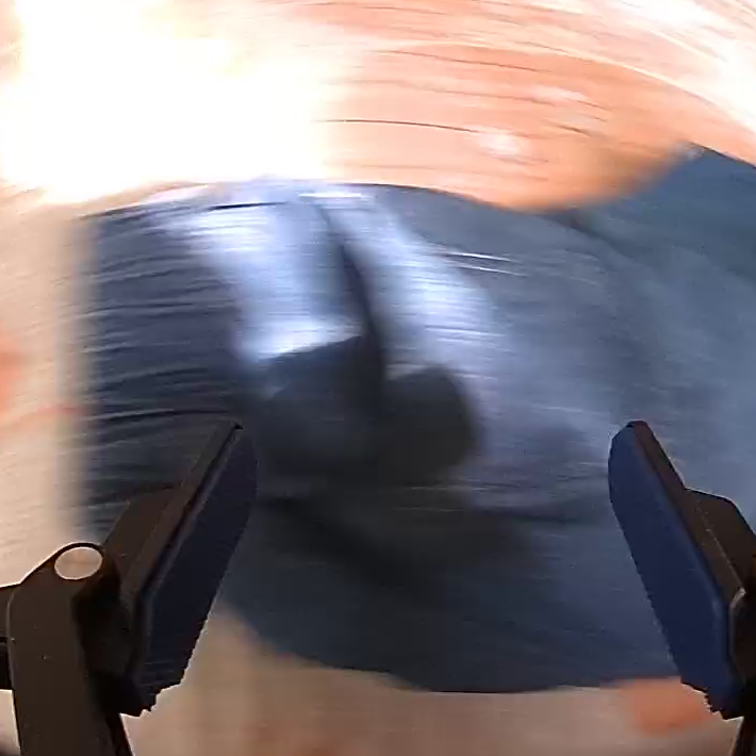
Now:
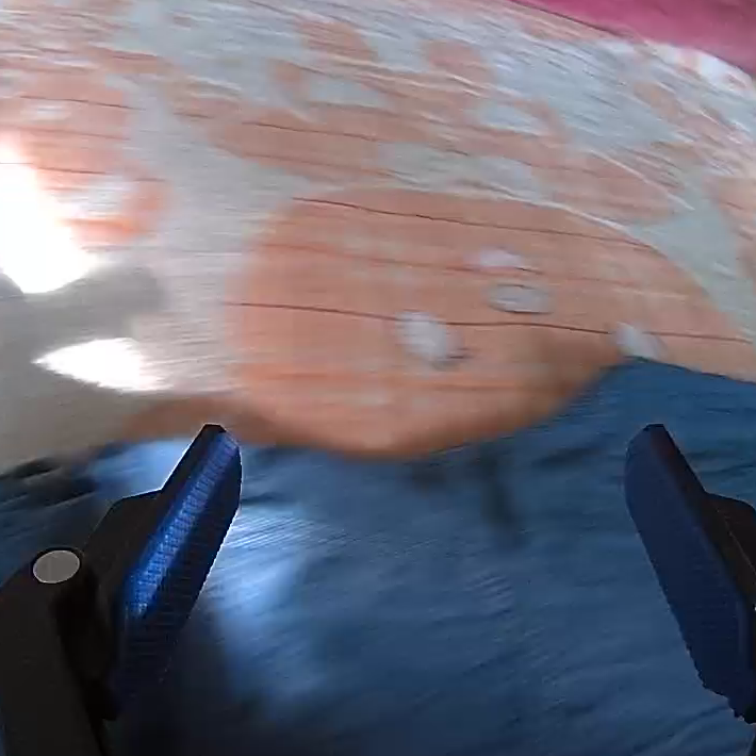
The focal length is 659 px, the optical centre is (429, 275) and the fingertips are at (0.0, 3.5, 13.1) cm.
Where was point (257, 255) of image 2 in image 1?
[346, 87]
